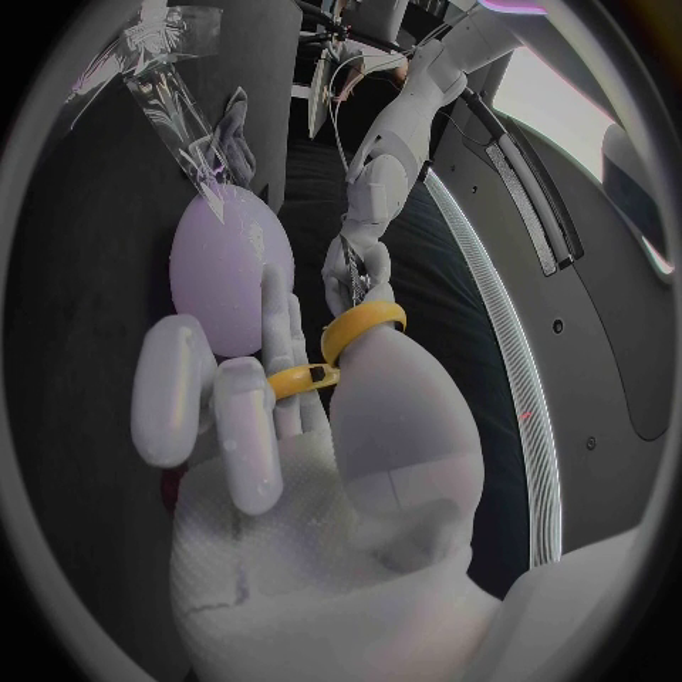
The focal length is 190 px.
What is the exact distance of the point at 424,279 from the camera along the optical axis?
1.266m

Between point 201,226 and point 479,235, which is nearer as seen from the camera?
point 201,226

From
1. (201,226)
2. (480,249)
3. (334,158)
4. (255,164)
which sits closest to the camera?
(201,226)

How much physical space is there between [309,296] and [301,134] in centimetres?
229.2

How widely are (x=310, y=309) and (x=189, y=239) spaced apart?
2.456ft

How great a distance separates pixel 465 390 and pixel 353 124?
2668mm

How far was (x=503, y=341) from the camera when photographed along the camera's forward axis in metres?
1.154

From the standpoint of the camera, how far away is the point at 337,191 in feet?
4.839

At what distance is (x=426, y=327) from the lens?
3.560ft

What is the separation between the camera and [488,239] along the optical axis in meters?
1.320

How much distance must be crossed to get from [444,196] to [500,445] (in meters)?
2.223

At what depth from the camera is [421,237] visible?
4.960ft

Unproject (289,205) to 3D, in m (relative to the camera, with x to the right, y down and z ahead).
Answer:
(-0.333, -0.772, 1.224)

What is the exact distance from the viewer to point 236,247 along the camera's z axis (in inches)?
6.17

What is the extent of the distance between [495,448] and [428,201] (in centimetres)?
224.4

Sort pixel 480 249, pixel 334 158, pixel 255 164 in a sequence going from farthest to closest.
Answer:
pixel 334 158 → pixel 480 249 → pixel 255 164

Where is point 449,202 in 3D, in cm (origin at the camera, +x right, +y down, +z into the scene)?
(133.2, -128.9, 179.8)

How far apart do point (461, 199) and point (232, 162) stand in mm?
2306

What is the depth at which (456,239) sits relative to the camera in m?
1.707

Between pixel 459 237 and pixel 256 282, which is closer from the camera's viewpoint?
pixel 256 282

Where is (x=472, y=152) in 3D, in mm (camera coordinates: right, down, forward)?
(1482, -1629, 1384)

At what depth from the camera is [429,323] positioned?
110.4cm

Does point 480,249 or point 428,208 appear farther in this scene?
point 428,208
